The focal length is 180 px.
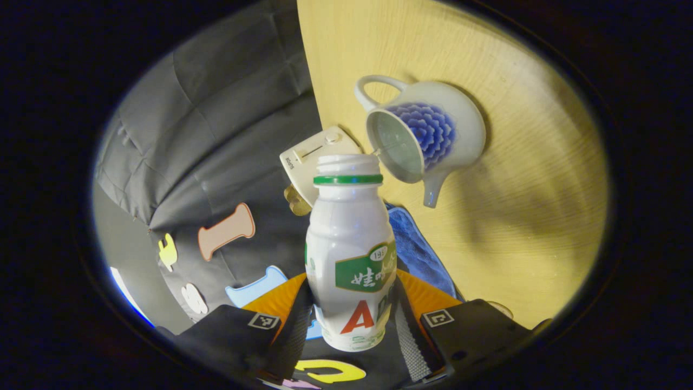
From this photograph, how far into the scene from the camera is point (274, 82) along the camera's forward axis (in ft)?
1.41

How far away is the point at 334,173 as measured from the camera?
0.293 feet

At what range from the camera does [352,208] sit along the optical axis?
89mm

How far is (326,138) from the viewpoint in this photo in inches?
14.19

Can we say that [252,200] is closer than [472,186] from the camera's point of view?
No

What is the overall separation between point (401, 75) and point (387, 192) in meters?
0.31

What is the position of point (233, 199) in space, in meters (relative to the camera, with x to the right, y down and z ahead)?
(-0.443, 0.002, 0.559)

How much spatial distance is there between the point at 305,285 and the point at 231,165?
2.198 feet

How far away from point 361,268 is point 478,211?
18.3cm

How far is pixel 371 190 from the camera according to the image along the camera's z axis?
93 mm

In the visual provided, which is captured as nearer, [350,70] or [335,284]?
[335,284]

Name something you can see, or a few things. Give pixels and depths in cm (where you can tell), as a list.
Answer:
- teapot (427, 135)
- table (530, 216)
- toaster (314, 157): 34.5 cm
- blue cloth (417, 246): 36.2 cm
- bottle (351, 254): 8.4 cm

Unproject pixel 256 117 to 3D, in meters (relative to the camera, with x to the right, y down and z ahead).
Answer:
(-0.352, -0.348, 0.524)

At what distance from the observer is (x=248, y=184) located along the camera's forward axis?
1.909 ft

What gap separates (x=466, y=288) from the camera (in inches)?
11.27

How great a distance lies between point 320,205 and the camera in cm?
9.4

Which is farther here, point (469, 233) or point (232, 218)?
point (232, 218)

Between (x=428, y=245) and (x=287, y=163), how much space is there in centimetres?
36.9
